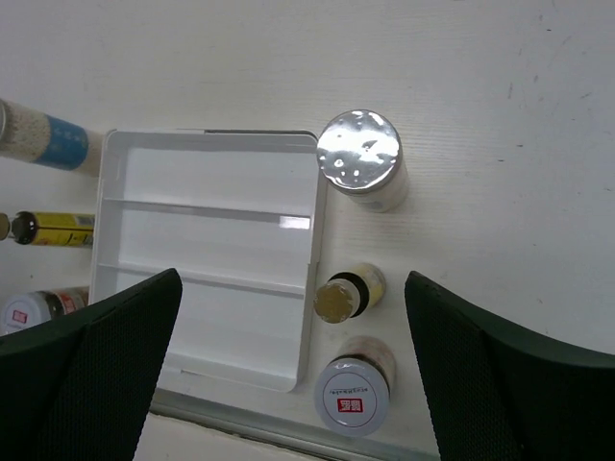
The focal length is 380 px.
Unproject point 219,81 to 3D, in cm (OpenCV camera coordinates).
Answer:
(-10.7, -18.9, 45.5)

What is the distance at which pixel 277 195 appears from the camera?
16.68 inches

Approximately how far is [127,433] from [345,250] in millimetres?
315

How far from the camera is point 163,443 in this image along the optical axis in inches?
17.89

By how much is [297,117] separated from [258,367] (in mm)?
286

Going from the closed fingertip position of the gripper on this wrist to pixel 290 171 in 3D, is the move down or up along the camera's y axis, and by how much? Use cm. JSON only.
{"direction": "up", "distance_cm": 8.9}

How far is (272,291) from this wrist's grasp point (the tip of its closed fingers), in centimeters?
27.9

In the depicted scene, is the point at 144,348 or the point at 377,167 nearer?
the point at 144,348

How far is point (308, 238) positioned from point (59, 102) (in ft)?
1.373

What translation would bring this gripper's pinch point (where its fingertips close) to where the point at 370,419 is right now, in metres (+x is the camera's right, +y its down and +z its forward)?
(0.056, 0.130, 0.150)

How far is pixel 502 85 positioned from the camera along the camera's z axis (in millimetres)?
367

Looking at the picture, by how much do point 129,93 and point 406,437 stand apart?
531mm

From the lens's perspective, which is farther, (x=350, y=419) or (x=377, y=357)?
(x=377, y=357)

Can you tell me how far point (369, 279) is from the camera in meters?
0.337

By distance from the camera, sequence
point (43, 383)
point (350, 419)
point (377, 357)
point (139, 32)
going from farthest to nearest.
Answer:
point (139, 32), point (377, 357), point (350, 419), point (43, 383)

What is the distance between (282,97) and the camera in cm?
43.2

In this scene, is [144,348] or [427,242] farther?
[427,242]

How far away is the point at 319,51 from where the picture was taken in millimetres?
421

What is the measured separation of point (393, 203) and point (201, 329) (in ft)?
0.877

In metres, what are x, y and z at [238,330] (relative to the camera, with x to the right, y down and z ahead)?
(-0.079, 0.109, 0.433)

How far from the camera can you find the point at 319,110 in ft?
1.374

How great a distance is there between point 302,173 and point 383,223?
10.5 centimetres

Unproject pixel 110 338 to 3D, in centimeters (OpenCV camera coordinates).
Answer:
(-5.2, 2.7, 9.7)

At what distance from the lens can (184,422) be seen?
1.483ft

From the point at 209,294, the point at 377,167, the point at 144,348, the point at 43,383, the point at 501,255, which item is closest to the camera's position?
the point at 43,383

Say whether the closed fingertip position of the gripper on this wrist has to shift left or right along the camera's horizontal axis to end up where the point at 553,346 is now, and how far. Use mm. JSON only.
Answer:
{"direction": "right", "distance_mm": 57}

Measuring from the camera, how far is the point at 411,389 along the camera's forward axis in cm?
38.1
